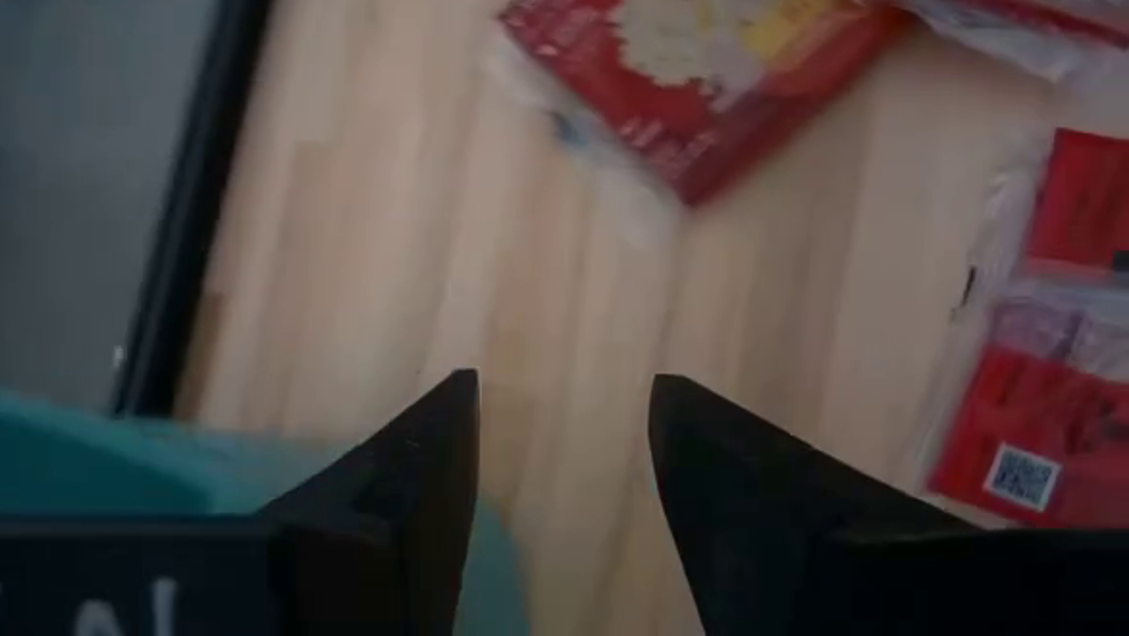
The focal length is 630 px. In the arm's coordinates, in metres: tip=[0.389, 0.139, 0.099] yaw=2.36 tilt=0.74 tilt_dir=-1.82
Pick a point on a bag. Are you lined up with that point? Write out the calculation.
Bag: at (696, 35)
Spot straight below the gripper: (687, 434)
Offset right in the picture: about 0.017 m
Offset up in the picture: about 0.132 m
Picture right, in the arm's axes = (cos(yaw), sin(yaw)) = (cos(2.36), sin(2.36)) = (-0.710, 0.704)
Picture up, in the arm's axes = (-sin(yaw), cos(yaw)) = (-0.704, -0.710)
Move = offset right * picture right + offset up * picture up = 0.017 * (-0.710, 0.704) + 0.132 * (-0.704, -0.710) = (-0.105, -0.082) m
Target = tip + move = (0.389, 0.139) + (-0.105, -0.082) = (0.284, 0.057) m
Length of the move = sqrt((-0.105)^2 + (-0.082)^2) = 0.133 m
Lined up (within 0.02 m)? 0.133 >= 0.02, so no
